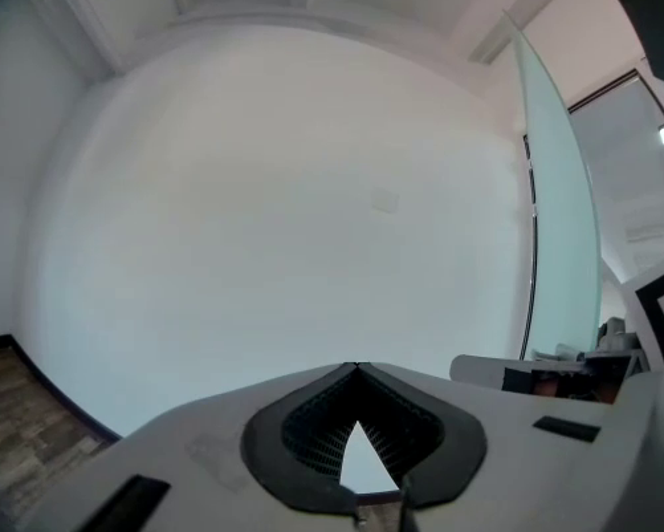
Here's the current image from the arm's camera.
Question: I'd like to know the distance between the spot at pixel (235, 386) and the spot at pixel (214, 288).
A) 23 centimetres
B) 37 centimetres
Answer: B) 37 centimetres

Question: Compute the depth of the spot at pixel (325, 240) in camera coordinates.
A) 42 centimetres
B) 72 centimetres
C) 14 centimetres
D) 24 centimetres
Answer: B) 72 centimetres

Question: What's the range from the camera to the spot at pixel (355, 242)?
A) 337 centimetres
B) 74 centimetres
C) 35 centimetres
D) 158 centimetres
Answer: B) 74 centimetres

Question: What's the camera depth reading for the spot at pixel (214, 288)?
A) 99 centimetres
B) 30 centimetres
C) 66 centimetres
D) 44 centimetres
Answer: C) 66 centimetres

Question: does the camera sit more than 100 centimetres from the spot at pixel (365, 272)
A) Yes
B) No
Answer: B) No

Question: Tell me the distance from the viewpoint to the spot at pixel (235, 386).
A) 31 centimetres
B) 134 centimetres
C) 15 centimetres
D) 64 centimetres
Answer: D) 64 centimetres

